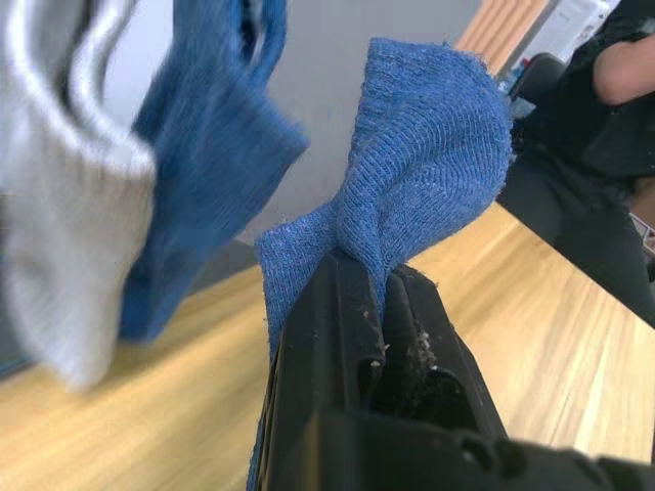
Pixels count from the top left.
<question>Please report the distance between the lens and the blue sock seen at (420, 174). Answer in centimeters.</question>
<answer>9.3 cm</answer>
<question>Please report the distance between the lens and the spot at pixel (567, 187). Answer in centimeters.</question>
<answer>94.8 cm</answer>
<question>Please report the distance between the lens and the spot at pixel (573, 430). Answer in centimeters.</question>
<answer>34.2 cm</answer>
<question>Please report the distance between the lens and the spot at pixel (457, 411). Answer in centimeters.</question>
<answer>6.0 cm</answer>
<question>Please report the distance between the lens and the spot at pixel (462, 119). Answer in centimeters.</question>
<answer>9.2 cm</answer>
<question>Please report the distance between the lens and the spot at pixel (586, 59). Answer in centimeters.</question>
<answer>89.6 cm</answer>
